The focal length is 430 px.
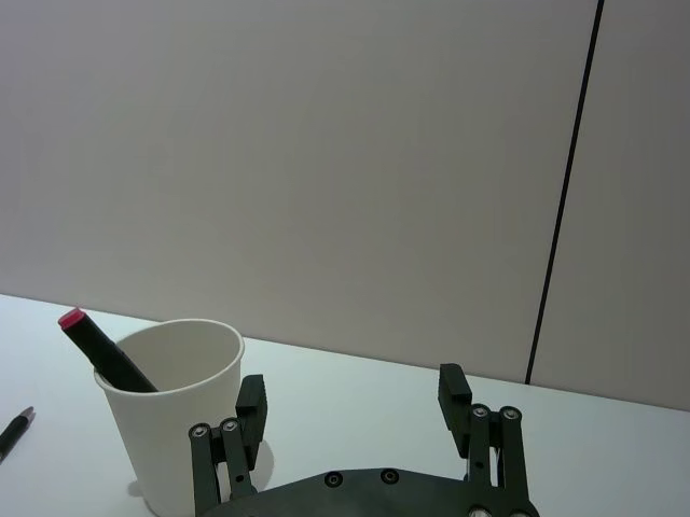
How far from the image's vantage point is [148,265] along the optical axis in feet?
1.684

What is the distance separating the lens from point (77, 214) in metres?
0.514

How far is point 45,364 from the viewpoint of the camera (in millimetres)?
447

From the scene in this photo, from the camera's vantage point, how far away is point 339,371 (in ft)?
1.477

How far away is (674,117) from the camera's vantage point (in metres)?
0.320

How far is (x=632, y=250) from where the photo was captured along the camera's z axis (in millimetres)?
361

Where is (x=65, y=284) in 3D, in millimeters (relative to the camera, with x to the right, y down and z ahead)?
(-369, 35, 560)

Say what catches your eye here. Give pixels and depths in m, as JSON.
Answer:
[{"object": "cup", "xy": [178, 416], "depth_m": 0.241}]

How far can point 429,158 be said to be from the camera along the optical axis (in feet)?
1.256

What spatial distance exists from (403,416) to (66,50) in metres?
0.503

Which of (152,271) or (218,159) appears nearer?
(218,159)

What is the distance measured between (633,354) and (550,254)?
0.125 m

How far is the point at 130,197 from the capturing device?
0.486 m

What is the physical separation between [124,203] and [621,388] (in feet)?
1.843

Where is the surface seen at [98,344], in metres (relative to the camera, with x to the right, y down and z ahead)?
(-0.141, 0.049, 0.244)

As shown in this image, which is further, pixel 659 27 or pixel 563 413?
pixel 563 413

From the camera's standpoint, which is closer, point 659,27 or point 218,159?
point 659,27

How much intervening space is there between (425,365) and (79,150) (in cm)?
45.8
